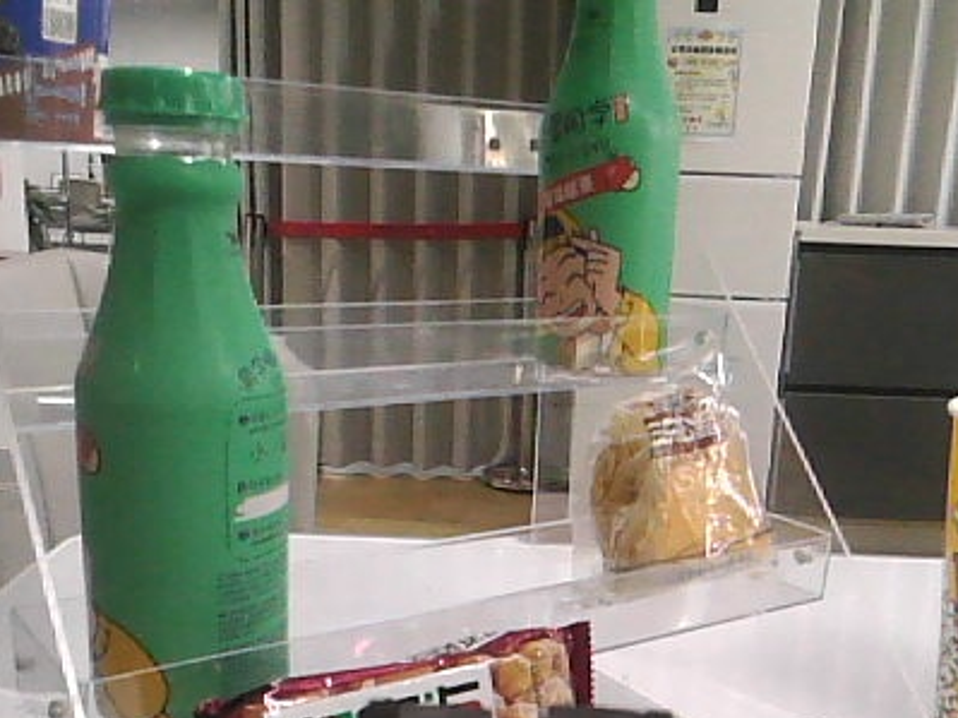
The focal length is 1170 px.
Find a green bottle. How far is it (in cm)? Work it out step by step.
Position in the image: (178, 383)
Opposite edges: (75, 401), (284, 401)
Apparent span = 284 - 75 = 209 px
Actual span ≈ 6.3 cm
Distance = focal length * actual span / apparent span = 1170 * 6.3 / 209 = 35.3 cm
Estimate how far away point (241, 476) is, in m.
0.37
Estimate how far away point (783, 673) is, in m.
0.72
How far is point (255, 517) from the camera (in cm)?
37.8
